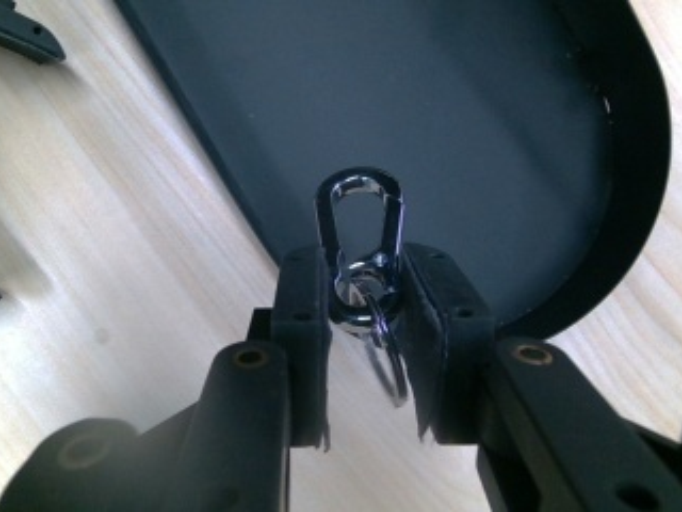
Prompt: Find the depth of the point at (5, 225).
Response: 18.1 cm, roughly.

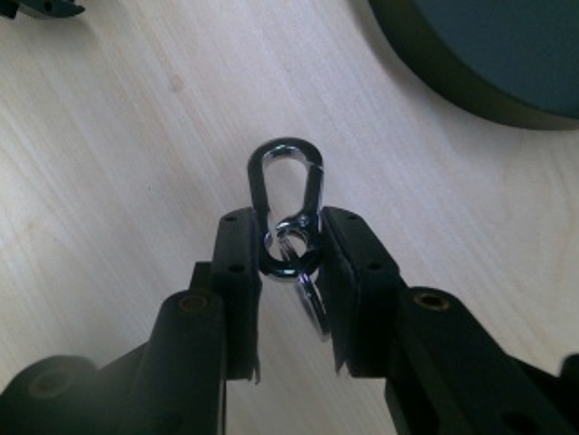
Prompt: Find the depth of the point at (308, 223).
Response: 10.7 cm, roughly.

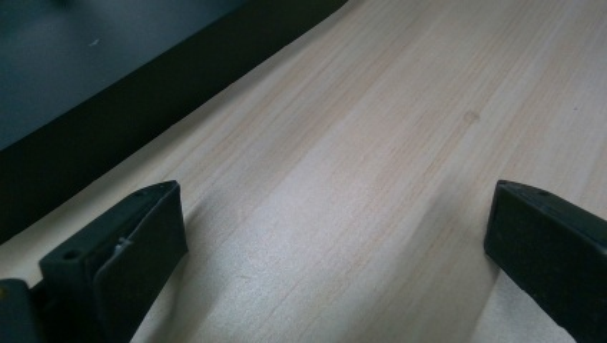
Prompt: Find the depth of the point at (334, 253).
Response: 9.6 cm, roughly.

